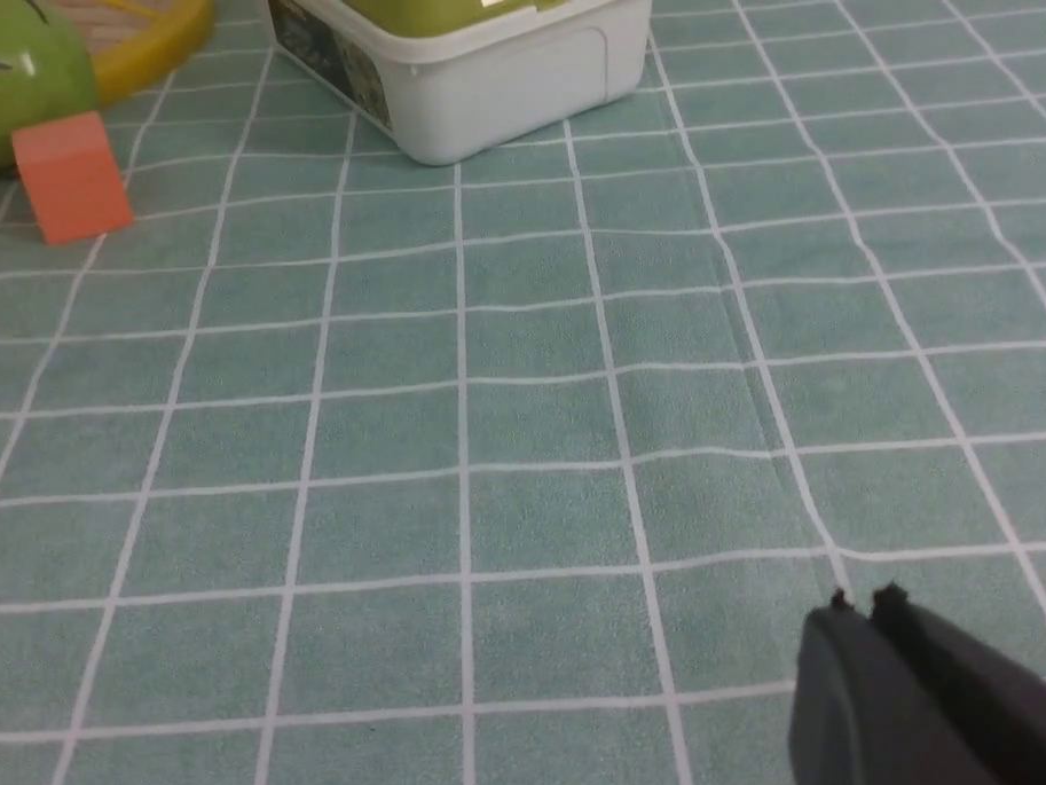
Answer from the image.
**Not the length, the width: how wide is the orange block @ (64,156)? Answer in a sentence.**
The orange block @ (64,156) measures 35 mm across.

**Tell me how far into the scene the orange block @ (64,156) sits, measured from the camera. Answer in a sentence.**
The distance from the camera to the orange block @ (64,156) is 393 mm.

